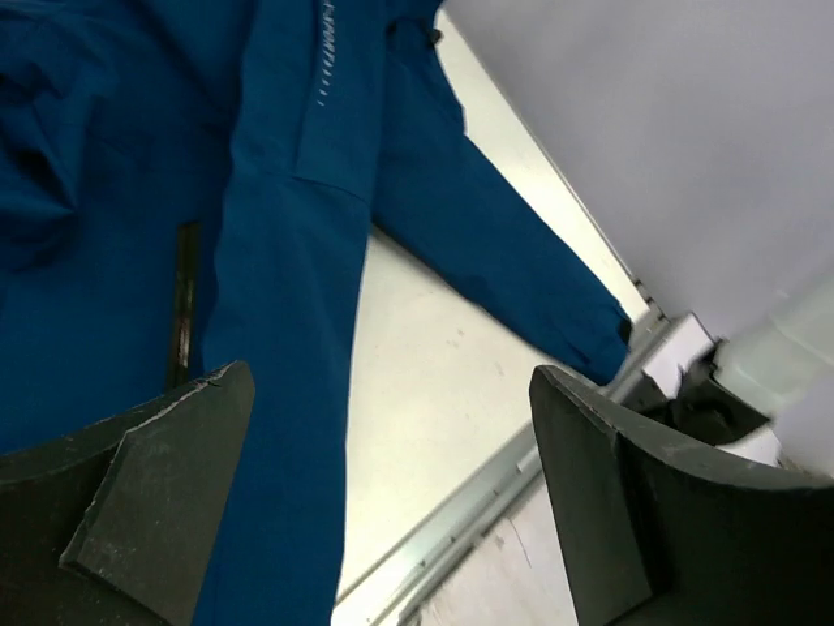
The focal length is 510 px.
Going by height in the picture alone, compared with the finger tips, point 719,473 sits lower.
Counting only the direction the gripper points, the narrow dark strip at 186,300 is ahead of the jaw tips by 13 cm.
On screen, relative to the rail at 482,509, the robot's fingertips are higher.
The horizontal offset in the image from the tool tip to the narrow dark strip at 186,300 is 13 cm to the left.
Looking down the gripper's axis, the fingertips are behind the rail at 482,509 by 6 cm.
